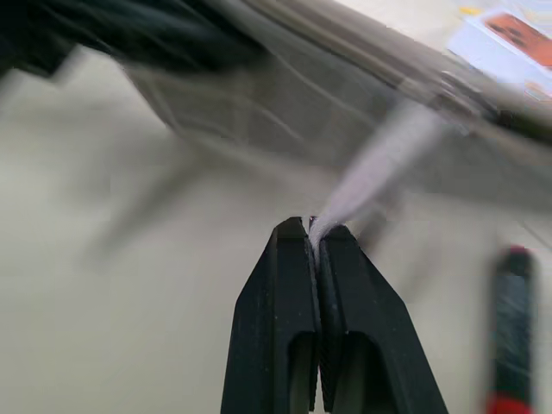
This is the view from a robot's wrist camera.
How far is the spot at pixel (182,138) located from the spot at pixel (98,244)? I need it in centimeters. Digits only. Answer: 7.3
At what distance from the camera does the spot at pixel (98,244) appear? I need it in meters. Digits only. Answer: 0.150
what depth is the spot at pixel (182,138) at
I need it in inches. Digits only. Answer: 7.5
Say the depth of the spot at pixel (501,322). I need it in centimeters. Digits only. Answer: 17.7
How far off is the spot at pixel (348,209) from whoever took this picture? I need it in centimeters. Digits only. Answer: 8.1
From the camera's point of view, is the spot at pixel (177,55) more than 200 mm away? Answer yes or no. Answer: No
